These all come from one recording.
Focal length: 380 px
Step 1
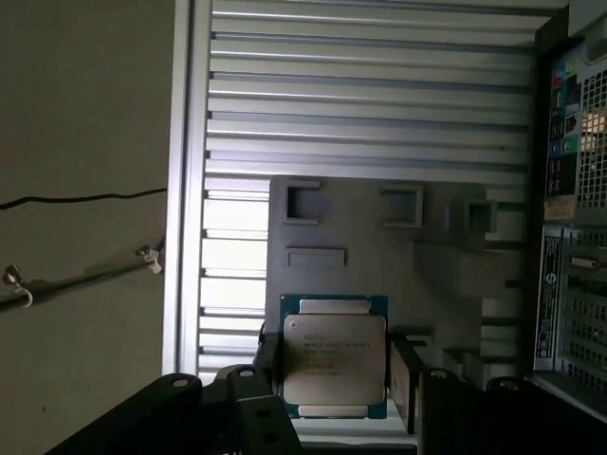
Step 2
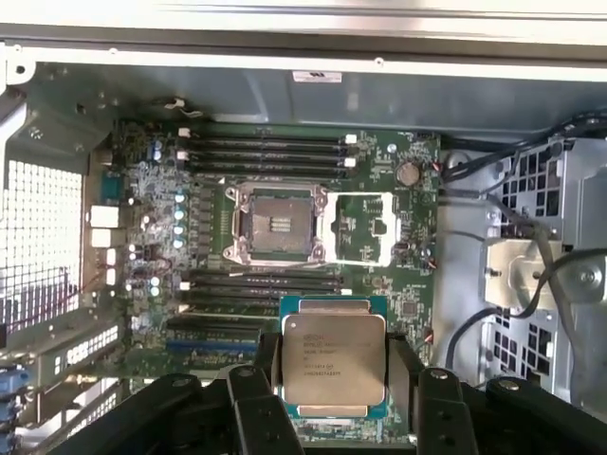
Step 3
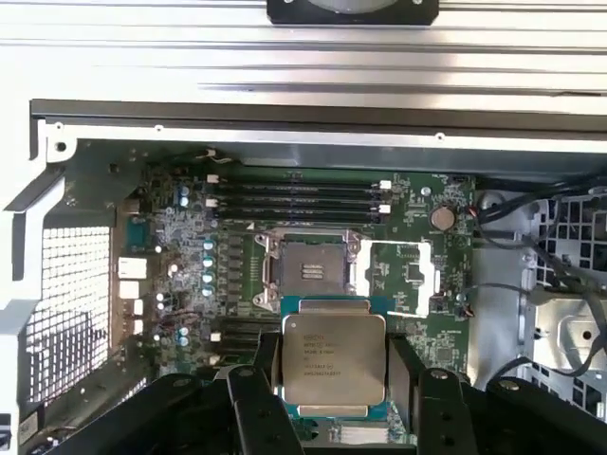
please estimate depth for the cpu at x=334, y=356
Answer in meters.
Close to 0.156 m.
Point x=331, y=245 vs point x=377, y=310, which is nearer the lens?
Point x=377, y=310 is the nearer one.
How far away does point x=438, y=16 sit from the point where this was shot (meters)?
I'd say 0.352 m.
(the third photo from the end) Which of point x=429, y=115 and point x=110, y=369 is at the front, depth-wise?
Point x=429, y=115, I think.
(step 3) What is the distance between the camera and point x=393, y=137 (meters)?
Roughly 0.185 m.
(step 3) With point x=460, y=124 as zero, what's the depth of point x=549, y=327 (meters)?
Point x=549, y=327 is 0.071 m farther back.
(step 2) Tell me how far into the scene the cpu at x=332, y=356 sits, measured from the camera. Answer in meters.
The cpu at x=332, y=356 sits about 0.156 m away.
